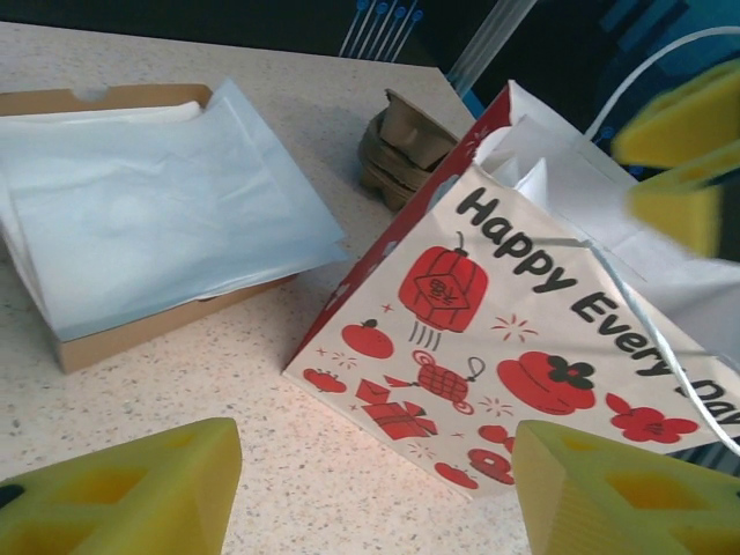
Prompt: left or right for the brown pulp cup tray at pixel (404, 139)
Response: right

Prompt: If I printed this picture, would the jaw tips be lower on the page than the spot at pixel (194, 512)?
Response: no

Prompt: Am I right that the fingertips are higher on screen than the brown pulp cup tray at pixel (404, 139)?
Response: no

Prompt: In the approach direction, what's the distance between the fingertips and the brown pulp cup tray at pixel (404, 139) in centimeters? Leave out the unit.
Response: 41.8

